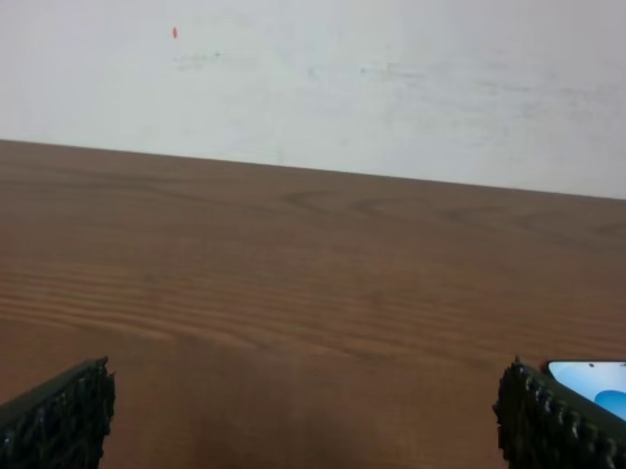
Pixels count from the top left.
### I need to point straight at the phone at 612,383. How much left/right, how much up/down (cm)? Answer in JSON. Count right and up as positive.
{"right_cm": 22.0, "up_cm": -15.8}

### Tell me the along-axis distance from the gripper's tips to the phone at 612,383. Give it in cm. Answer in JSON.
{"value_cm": 15.5}

